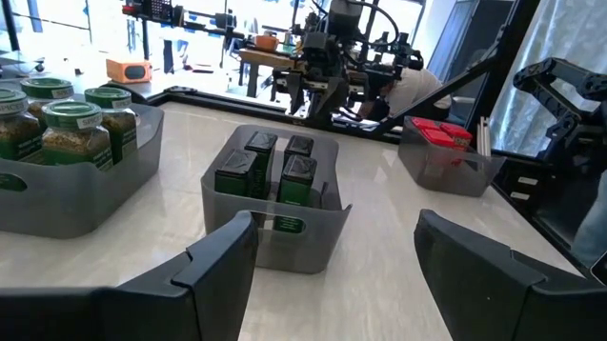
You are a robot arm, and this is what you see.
Between the spot at pixel [83, 15] and the spot at pixel [248, 234], the greater distance from the camera belongs to the spot at pixel [83, 15].
The camera is separated from the spot at pixel [418, 157] by 27 inches.
Taking the spot at pixel [164, 278] as the reference, the spot at pixel [441, 179] is farther away by 24 inches.
The estimated depth of the spot at pixel [82, 221] from the camera is 13 inches.
